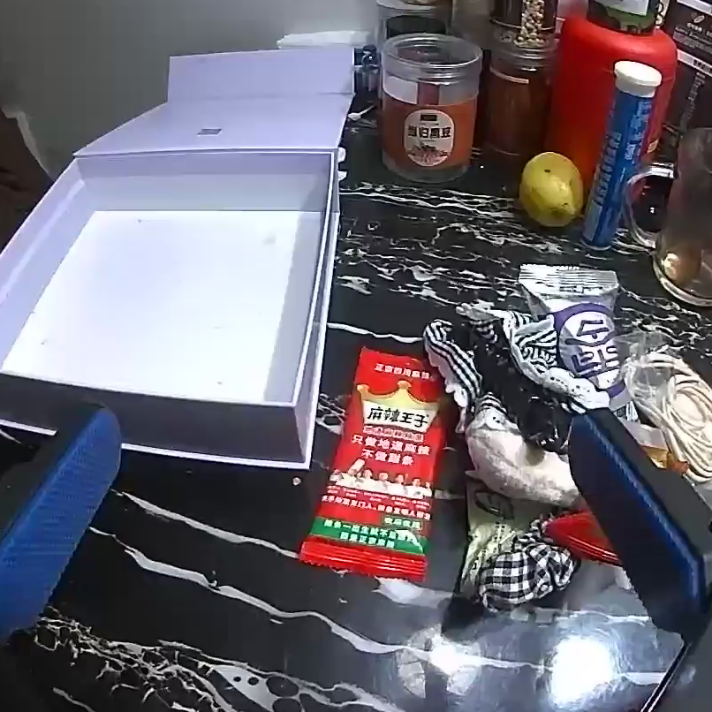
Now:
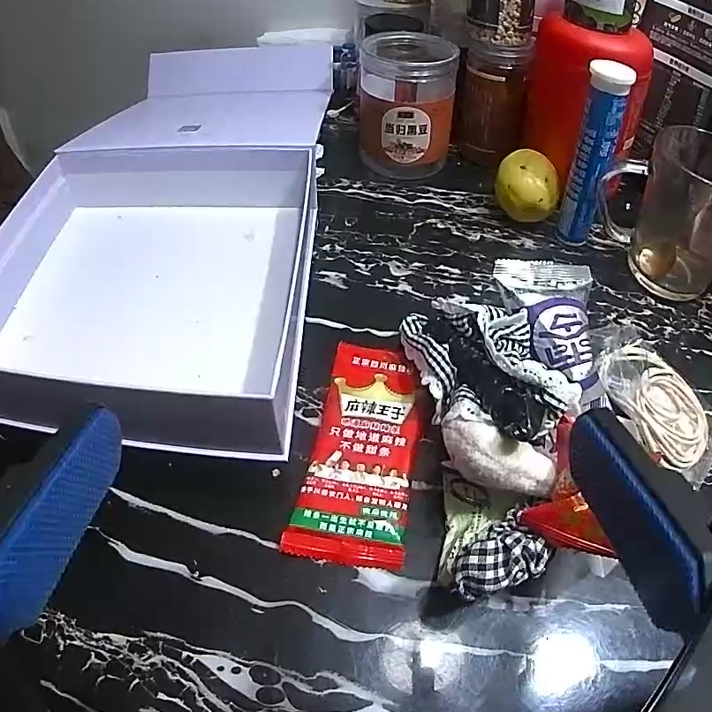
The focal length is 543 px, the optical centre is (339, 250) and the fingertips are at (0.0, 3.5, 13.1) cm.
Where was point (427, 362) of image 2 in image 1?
[452, 369]
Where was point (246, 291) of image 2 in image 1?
[267, 296]
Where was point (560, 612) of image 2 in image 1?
[582, 623]
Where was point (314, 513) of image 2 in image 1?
[336, 523]
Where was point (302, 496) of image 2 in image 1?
[323, 506]
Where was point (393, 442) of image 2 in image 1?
[417, 450]
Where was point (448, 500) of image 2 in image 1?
[471, 510]
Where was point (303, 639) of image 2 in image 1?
[321, 649]
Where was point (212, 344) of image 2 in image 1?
[232, 349]
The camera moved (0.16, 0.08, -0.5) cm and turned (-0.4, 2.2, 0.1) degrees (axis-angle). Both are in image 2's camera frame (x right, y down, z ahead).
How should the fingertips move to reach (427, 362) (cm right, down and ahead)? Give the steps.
Same point in image 1: (452, 369)
Lens distortion: small
Without the rotation = (452, 369) rotated by (0.4, -2.2, -0.1) degrees = (430, 364)
Parallax in x = 430 - 427 = 3 px, too small to triangulate
Depth ~ 27.7 cm
Right of the camera ~ 4.6 cm
Down from the camera ~ 5.9 cm
From the fingertips = (right, down, depth) - fingertips = (4.6, 5.9, 27.7) - (0.0, 3.5, 13.1) = (4.6, 2.4, 14.6) cm
Between the fingers? no
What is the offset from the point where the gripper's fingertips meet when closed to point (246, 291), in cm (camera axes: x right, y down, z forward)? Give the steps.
Same point in image 1: (267, 296)
Lens distortion: small
Without the rotation = (267, 296) rotated by (0.4, -2.2, -0.1) degrees = (246, 293)
Parallax in y = 293 - 291 = 2 px, too small to triangulate
Depth ~ 36.7 cm
Right of the camera = (x - centre x) * depth / focal length = (246 - 339) * 36.7 / 543 = -6.3 cm
Down from the camera = (y - centre y) * depth / focal length = (291 - 250) * 36.7 / 543 = 2.8 cm
From the fingertips = (right, down, depth) - fingertips = (-6.3, 2.8, 36.7) - (0.0, 3.5, 13.1) = (-6.3, -0.7, 23.6) cm
Between the fingers? no
